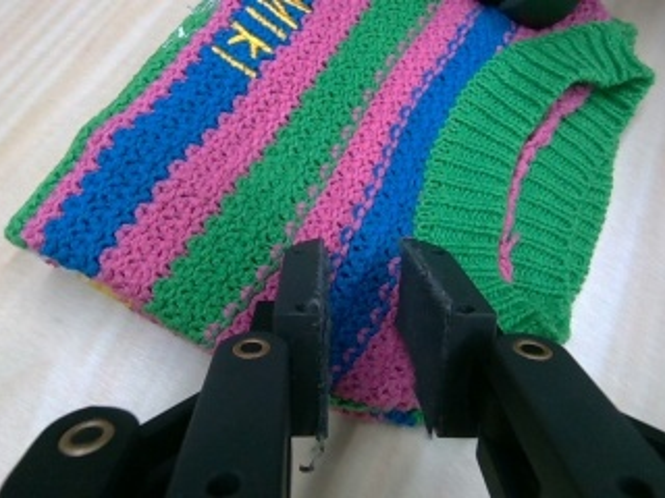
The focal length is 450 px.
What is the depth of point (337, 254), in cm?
9.9
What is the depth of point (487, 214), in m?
0.107
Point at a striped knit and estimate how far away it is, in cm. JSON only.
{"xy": [358, 123], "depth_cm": 11.1}
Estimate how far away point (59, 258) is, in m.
0.091
